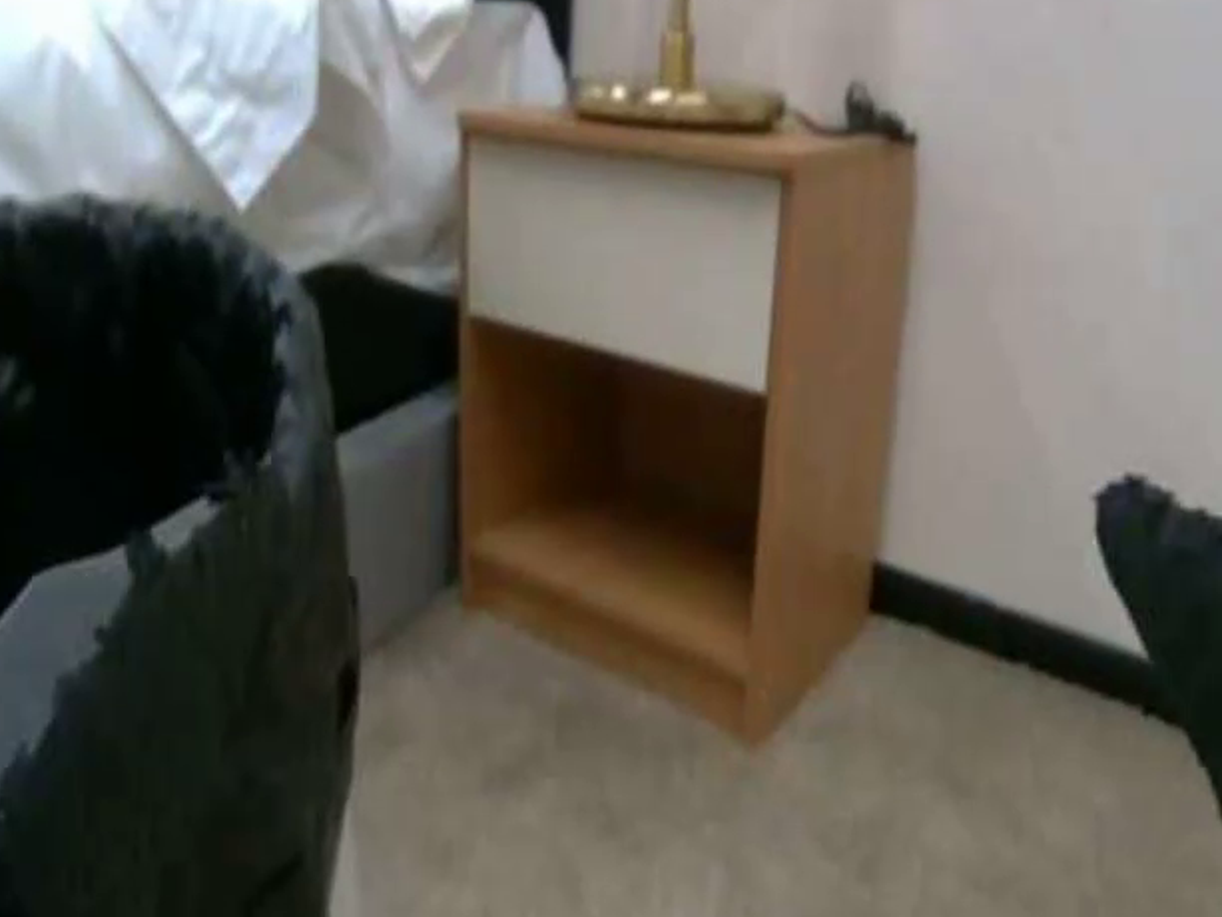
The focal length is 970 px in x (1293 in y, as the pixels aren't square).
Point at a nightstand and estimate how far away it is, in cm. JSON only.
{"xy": [682, 300], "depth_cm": 92.0}
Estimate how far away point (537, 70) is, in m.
1.275
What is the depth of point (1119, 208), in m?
0.994
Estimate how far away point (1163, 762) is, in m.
0.981
